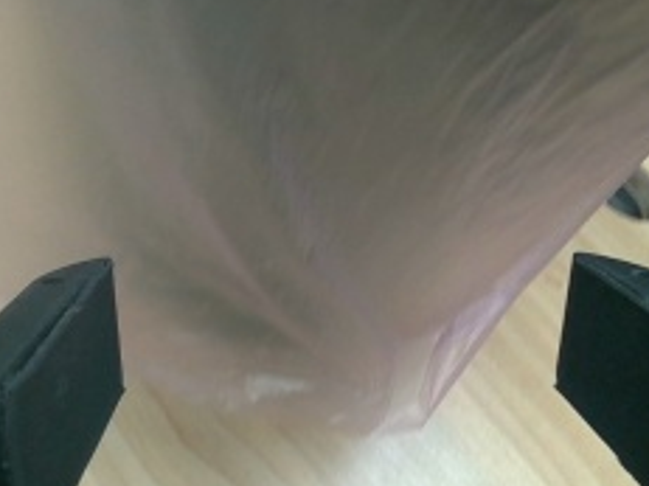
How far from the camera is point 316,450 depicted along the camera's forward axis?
0.22 metres

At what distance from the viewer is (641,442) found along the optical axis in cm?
8.1

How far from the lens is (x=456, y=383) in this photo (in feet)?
0.84

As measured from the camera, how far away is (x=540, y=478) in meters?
0.25

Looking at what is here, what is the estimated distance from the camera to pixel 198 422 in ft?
0.71

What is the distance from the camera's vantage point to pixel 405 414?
9.45 inches

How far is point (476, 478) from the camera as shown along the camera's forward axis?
238 millimetres
